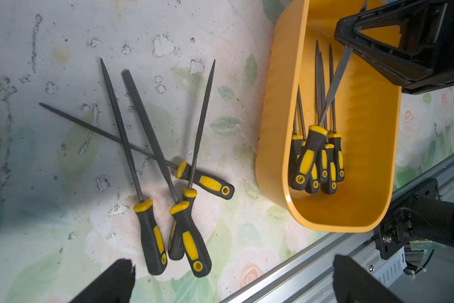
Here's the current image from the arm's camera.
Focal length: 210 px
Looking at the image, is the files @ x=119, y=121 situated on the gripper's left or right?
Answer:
Left.
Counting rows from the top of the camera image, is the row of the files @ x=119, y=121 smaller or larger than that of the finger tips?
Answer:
Smaller.
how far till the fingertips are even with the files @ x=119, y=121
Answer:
Roughly 9.9 cm.
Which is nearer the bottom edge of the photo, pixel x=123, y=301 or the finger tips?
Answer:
Pixel x=123, y=301.
